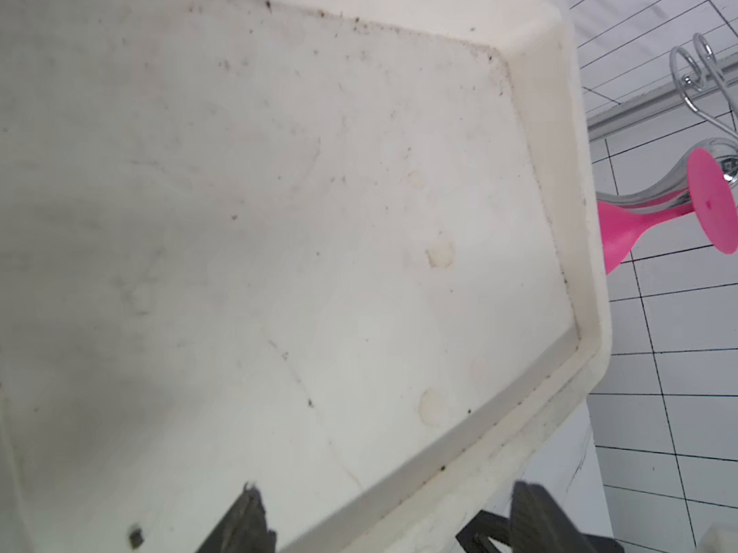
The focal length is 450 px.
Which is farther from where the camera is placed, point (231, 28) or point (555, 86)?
point (555, 86)

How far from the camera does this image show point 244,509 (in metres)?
0.087

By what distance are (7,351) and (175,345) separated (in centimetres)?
3.4

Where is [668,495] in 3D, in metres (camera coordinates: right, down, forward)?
(0.445, 0.302, 0.686)

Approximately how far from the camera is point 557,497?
62.2 centimetres

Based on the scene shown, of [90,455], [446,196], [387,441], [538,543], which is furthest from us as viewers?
[446,196]

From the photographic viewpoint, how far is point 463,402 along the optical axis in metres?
0.183

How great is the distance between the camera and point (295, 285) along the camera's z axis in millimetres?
142

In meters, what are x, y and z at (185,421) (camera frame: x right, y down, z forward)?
(-0.046, 0.034, 0.119)

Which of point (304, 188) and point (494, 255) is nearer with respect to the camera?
point (304, 188)

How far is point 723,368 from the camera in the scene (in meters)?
0.617

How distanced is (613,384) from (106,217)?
788mm

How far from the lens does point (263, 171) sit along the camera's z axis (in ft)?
0.454

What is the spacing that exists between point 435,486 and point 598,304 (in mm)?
137

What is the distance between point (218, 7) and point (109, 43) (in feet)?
0.117

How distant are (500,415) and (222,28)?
17.3cm

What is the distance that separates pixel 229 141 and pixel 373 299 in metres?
0.068

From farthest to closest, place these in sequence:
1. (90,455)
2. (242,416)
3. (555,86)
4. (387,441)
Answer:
(555,86)
(387,441)
(242,416)
(90,455)

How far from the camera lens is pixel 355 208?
0.523 feet

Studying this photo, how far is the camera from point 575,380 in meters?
0.228

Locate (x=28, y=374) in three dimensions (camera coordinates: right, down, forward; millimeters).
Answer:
(-72, 19, 100)

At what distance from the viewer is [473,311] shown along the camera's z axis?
0.194 meters

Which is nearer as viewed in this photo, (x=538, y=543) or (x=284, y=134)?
(x=538, y=543)
